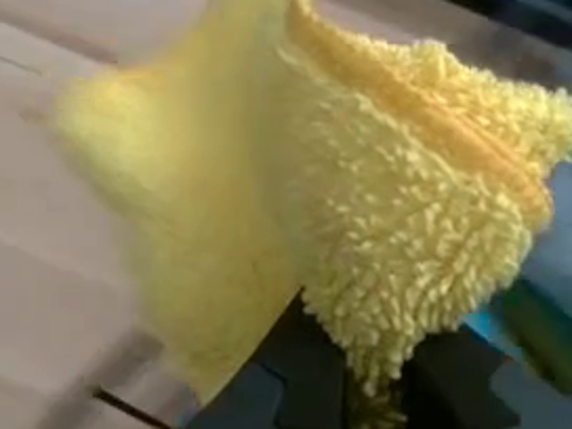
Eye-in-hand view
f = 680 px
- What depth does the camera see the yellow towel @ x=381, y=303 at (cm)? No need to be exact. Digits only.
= 8
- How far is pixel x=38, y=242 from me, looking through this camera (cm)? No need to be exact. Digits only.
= 28
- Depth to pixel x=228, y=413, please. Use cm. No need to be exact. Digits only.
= 6
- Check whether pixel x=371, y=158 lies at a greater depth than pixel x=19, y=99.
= No.
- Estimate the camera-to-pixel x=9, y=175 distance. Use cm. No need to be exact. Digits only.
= 29
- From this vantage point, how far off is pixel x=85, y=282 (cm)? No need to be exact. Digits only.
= 28
